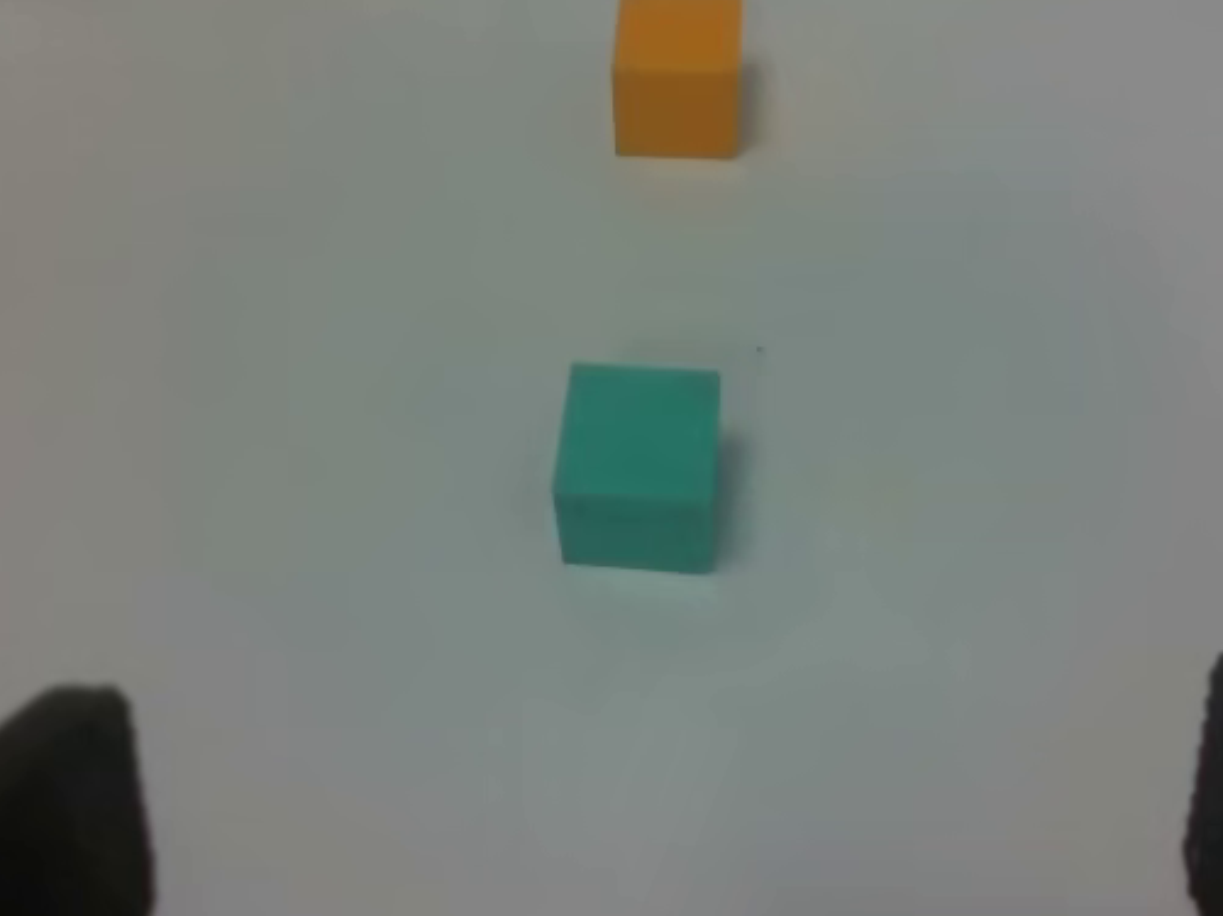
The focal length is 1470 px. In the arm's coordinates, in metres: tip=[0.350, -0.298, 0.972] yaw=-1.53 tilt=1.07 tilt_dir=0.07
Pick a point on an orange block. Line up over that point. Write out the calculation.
Orange block: pixel (679, 32)
Spot straight below the gripper: below the picture
Offset right in the picture: about 0.014 m
Offset up in the picture: about 0.324 m
Picture right, in the arm's axes = (cos(yaw), sin(yaw)) = (cos(-1.53), sin(-1.53)) = (0.041, -0.999)
Picture up, in the arm's axes = (-sin(yaw), cos(yaw)) = (0.999, 0.041)
Move = offset right * picture right + offset up * picture up = 0.014 * (0.041, -0.999) + 0.324 * (0.999, 0.041) = (0.324, -0.001) m
Target = tip + move = (0.350, -0.298) + (0.324, -0.001) = (0.674, -0.299) m
Length of the move = sqrt(0.324^2 + (-0.001)^2) = 0.324 m
Lined up before moving (within 0.02 m)? 0.324 >= 0.02, so no
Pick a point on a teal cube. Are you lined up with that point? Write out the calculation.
Teal cube: pixel (635, 484)
Spot straight below the gripper: below the picture
Offset right in the picture: about -0.004 m
Offset up in the picture: about 0.159 m
Picture right, in the arm's axes = (cos(yaw), sin(yaw)) = (cos(-1.53), sin(-1.53)) = (0.041, -0.999)
Picture up, in the arm's axes = (-sin(yaw), cos(yaw)) = (0.999, 0.041)
Move = offset right * picture right + offset up * picture up = -0.004 * (0.041, -0.999) + 0.159 * (0.999, 0.041) = (0.159, 0.011) m
Target = tip + move = (0.350, -0.298) + (0.159, 0.011) = (0.509, -0.287) m
Length of the move = sqrt(0.159^2 + 0.011^2) = 0.159 m
Lined up (within 0.02 m)? 0.159 >= 0.02, so no
